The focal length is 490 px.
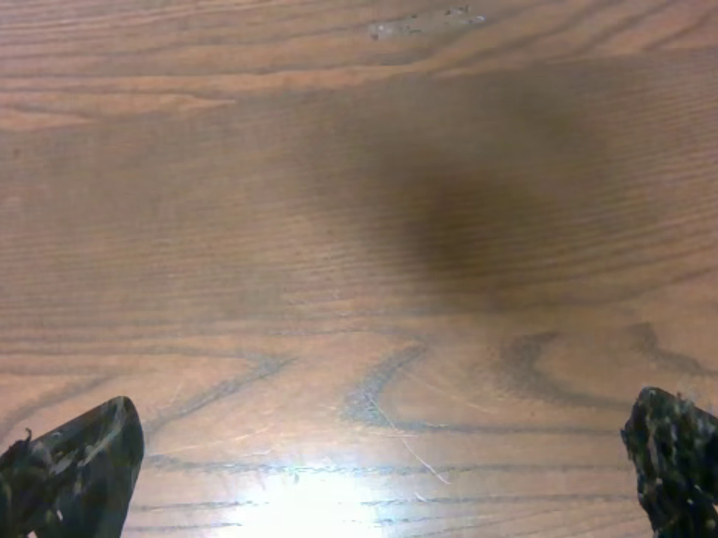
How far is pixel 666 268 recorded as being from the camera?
0.949 ft

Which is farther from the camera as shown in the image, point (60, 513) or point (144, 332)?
point (144, 332)

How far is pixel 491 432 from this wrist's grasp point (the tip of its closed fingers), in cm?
20.8

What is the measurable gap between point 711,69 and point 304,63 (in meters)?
0.277

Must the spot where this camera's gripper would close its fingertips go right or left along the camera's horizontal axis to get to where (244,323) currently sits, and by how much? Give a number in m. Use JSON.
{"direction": "left", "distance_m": 0.074}

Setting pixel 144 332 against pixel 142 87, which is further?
pixel 142 87

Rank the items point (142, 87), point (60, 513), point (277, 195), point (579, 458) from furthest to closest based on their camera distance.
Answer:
point (142, 87), point (277, 195), point (579, 458), point (60, 513)

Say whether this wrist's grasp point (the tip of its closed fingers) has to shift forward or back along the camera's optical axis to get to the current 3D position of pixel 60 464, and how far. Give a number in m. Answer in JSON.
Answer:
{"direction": "back", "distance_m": 0.022}

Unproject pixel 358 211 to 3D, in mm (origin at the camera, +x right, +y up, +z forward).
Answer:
(0, 38, 316)

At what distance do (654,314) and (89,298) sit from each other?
0.356 metres

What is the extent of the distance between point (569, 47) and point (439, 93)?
0.096 metres

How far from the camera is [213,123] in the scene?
34.1 centimetres

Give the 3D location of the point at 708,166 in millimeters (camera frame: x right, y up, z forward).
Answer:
(223, 66, 300)

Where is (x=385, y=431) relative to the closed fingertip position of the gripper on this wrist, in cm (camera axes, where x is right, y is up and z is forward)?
(1.3, -6.1, 19.1)

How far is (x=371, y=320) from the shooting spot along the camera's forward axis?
300 millimetres

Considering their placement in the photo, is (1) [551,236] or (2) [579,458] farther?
(1) [551,236]

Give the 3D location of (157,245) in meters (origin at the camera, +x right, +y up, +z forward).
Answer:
(-0.133, 0.015, 0.325)

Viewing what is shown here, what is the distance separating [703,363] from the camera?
0.904 feet

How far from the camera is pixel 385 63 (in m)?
0.338

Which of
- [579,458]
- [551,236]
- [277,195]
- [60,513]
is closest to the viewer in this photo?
[60,513]

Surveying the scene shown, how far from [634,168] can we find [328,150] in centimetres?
20.0

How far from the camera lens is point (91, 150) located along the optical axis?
345 millimetres

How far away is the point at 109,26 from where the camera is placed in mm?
367

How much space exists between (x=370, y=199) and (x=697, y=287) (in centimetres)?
20.8

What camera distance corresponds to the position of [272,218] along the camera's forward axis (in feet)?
1.054

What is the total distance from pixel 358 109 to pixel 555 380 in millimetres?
216

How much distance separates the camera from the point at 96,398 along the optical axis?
307 mm
